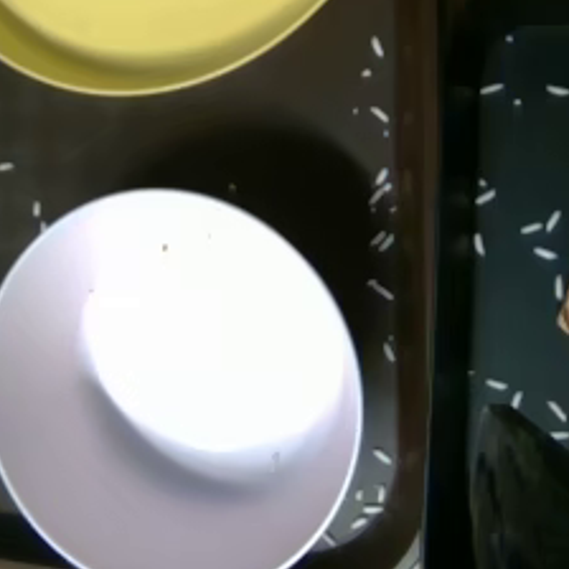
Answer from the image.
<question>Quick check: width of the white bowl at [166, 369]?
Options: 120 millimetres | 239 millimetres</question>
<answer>120 millimetres</answer>
